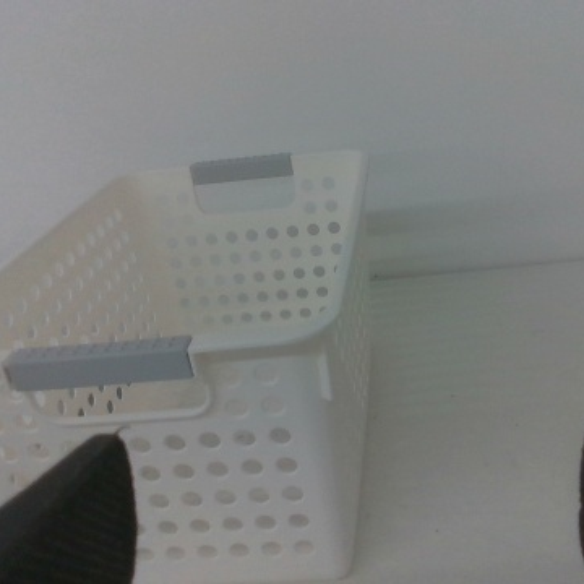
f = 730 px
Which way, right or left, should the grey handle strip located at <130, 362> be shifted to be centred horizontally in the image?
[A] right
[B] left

A

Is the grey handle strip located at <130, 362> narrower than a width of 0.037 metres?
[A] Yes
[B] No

A

